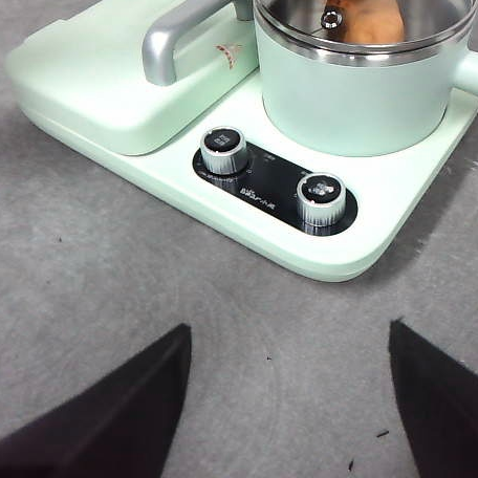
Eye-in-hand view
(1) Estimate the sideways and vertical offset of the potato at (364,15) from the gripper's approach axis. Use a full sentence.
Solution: The gripper should go 53 millimeters to the right and 89 millimeters up.
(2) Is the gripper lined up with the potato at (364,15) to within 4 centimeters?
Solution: No
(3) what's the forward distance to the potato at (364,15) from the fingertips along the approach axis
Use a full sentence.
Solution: The gripper's remaining advance to be level with the potato at (364,15) is 260 millimeters.
